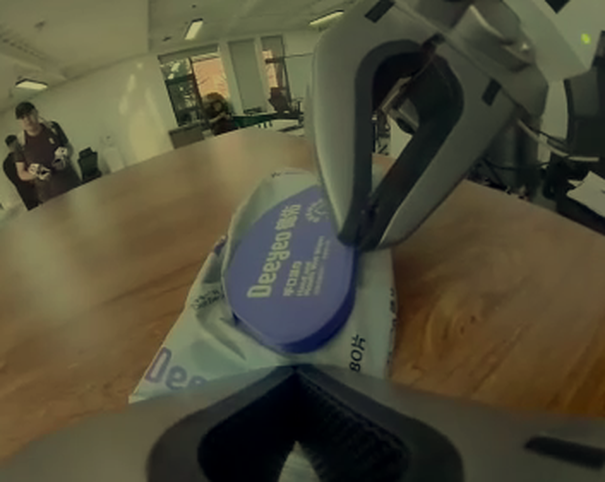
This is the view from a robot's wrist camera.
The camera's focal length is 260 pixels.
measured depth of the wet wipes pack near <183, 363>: 10.2cm.
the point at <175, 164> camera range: 57.1cm.
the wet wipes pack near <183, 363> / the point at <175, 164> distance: 58.3cm.
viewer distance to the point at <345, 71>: 9.3cm.
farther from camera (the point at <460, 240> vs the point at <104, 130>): The point at <104, 130>.
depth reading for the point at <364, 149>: 9.4cm.
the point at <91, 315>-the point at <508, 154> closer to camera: The point at <91, 315>.
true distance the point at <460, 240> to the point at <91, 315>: 29.1cm.
